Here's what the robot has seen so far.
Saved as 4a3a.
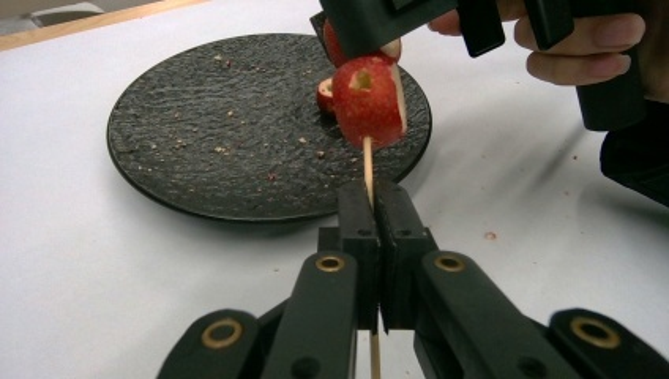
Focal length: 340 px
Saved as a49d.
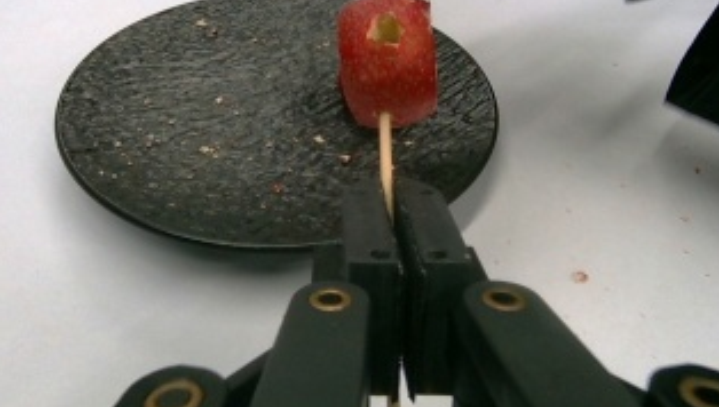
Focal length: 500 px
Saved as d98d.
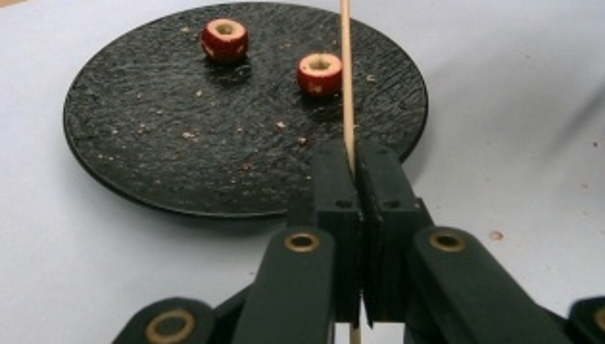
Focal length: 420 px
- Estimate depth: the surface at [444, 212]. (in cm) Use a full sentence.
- The camera sees the surface at [444, 212] at a depth of 21.2 centimeters.
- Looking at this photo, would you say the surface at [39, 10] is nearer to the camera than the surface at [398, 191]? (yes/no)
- No
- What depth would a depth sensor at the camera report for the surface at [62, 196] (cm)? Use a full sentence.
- The distance between the lens and the surface at [62, 196] is 21.2 centimeters.
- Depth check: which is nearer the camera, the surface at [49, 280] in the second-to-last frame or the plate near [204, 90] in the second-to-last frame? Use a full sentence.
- Measured from the camera, the closer of the surface at [49, 280] in the second-to-last frame and the plate near [204, 90] in the second-to-last frame is the surface at [49, 280] in the second-to-last frame.
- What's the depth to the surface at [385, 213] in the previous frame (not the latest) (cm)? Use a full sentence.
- From where the picture was taken, the surface at [385, 213] in the previous frame (not the latest) is about 9.8 centimeters away.
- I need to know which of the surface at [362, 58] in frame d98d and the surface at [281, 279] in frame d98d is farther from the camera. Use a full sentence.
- Depth comparison of the surface at [362, 58] in frame d98d and the surface at [281, 279] in frame d98d: the farther is the surface at [362, 58] in frame d98d.
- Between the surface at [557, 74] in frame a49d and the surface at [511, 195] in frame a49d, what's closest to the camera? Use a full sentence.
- Between the surface at [557, 74] in frame a49d and the surface at [511, 195] in frame a49d, the one that comes first in depth is the surface at [511, 195] in frame a49d.
